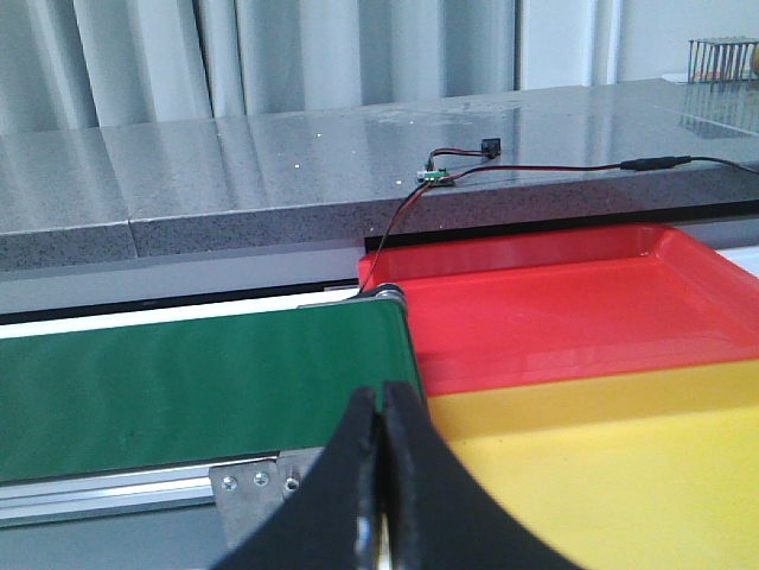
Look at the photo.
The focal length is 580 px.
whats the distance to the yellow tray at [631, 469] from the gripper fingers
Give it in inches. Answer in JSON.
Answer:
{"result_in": 11.3}
